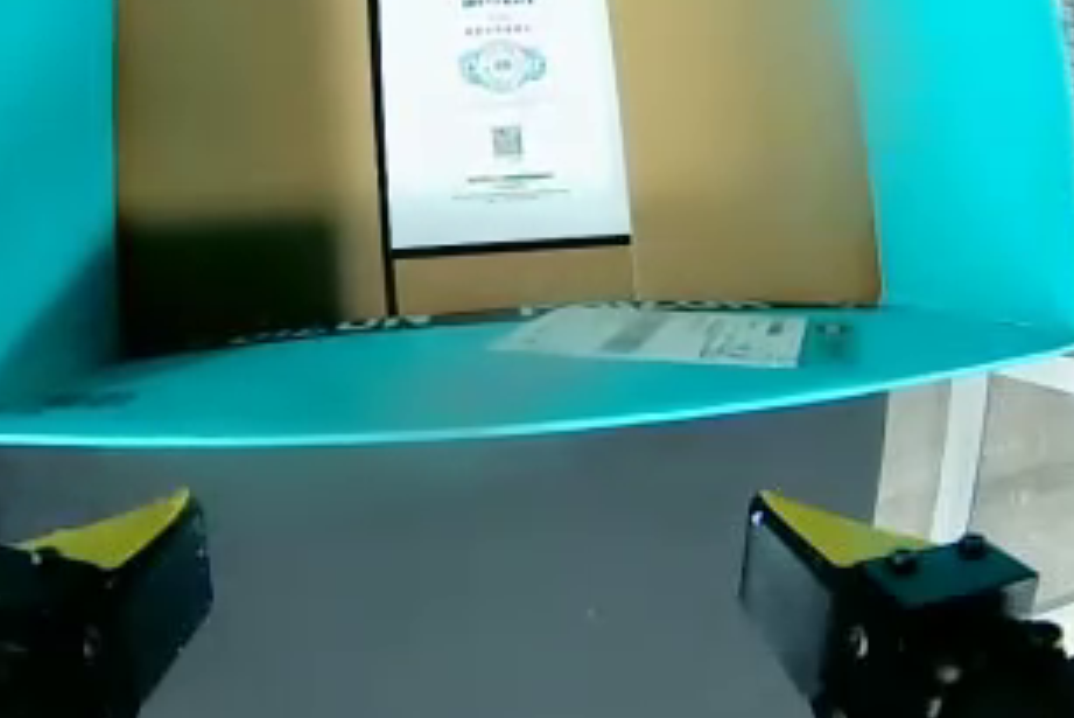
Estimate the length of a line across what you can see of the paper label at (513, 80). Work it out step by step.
Physical size ≈ 11.1 cm
Opposite edges: (383, 88), (614, 75)
Apparent size = √((614 − 383)² + (88 − 75)²) = 231 px
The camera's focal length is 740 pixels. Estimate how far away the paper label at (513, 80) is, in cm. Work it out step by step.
Distance = focal length × physical size / apparent size = 740 × 11.1 / 231 = 35.6 cm
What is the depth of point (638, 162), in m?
0.342
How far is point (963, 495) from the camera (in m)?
1.077
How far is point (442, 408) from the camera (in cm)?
20.9
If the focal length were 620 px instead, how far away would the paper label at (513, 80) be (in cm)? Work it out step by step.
Distance = focal length × physical size / apparent size = 620 × 11.1 / 231 = 29.8 cm
